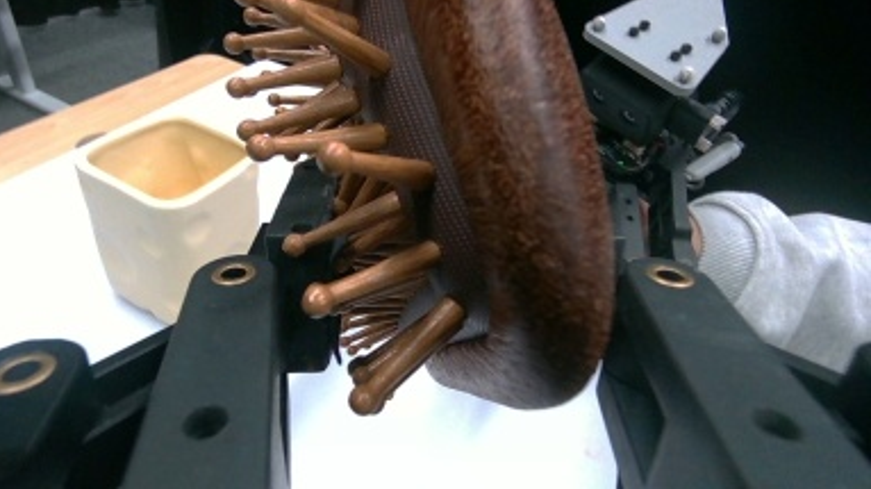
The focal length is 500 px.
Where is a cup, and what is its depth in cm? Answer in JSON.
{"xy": [167, 171], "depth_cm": 33.5}
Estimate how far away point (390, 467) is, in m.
0.280
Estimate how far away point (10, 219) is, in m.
0.375
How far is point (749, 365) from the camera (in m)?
0.061
